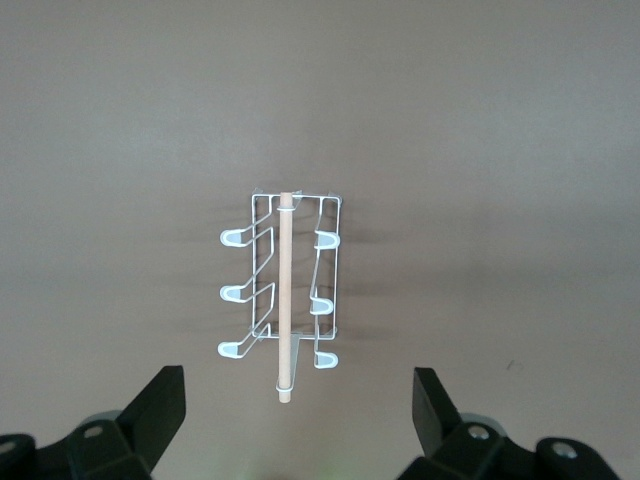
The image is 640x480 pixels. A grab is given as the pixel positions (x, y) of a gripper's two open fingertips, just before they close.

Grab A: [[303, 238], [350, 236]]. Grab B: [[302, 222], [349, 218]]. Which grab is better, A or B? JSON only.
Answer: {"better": "A", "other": "slips"}

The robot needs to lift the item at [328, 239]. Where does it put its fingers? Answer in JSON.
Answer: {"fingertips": [[326, 219], [327, 252]]}

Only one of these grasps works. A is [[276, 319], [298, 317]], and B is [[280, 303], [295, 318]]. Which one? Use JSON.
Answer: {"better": "A", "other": "too_narrow"}

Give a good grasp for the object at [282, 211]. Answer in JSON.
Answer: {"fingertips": [[273, 295], [300, 296]]}

